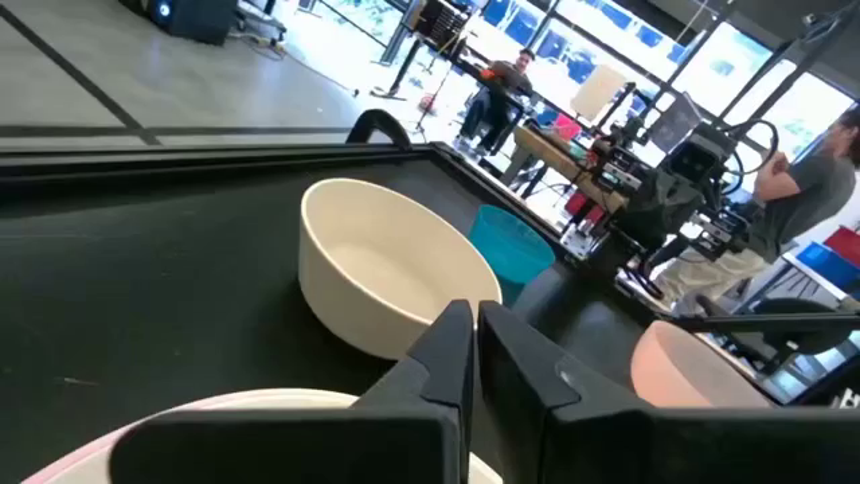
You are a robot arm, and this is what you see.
Is the white bowl at (390, 262) left or right of the gripper, and by how much (cm)? Positive means right.
-5
How far into the scene is the white bowl at (390, 262), counting from the camera (cm)?
43
